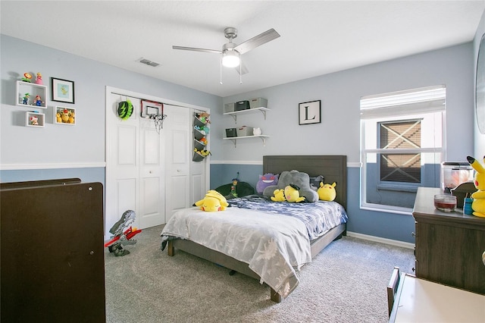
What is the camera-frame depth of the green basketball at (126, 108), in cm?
351.8
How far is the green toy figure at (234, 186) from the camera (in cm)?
454.3
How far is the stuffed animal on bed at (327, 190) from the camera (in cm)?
351.2
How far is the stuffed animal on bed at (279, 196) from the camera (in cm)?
346.7
